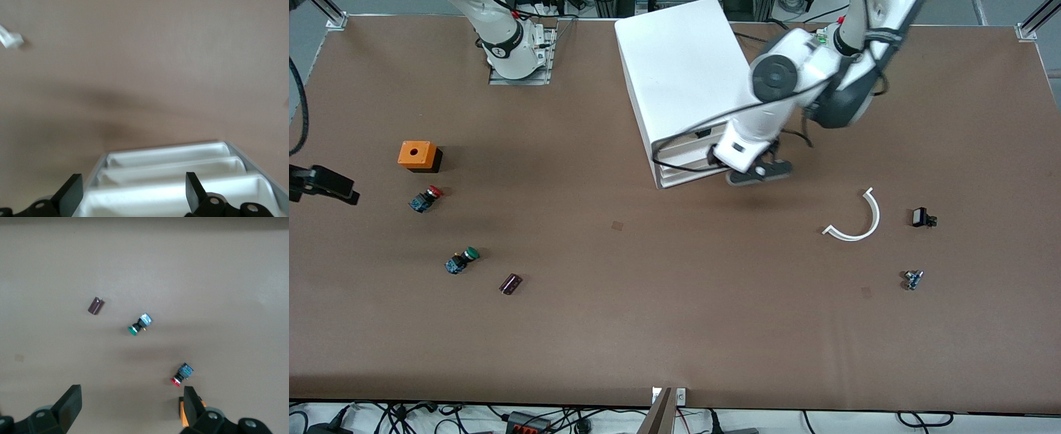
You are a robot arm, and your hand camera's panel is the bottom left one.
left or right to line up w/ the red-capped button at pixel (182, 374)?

Right

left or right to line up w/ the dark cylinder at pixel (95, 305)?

Left

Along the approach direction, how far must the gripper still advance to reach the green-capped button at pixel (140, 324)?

~16in

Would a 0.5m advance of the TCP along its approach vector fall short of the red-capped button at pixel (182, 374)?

No

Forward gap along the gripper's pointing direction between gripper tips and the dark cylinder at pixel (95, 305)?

~16in

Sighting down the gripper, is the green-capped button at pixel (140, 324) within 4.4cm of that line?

Yes

